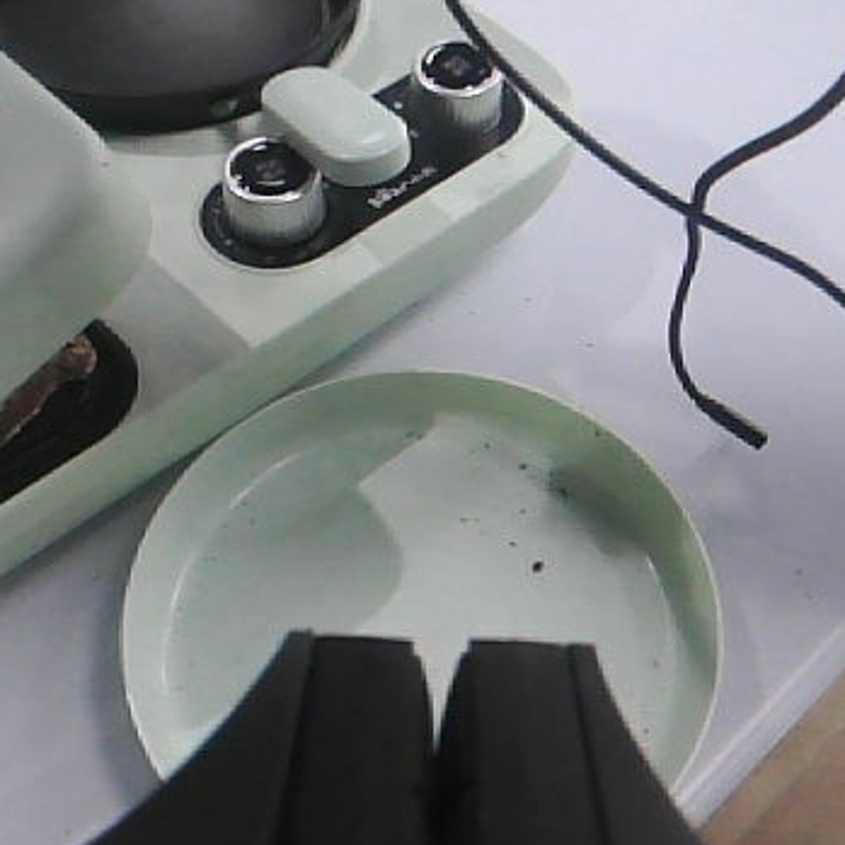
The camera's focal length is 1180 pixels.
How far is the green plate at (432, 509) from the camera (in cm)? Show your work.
Physical size ≈ 18.2 cm
Edges: (135, 569), (713, 583)
Apparent size = √((713 - 135)² + (583 - 569)²) = 578 px
Distance = focal length · physical size / apparent size = 1180 · 18.2 / 578 = 37.2 cm
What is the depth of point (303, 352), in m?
0.397
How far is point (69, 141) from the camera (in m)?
0.304
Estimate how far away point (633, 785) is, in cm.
9.1
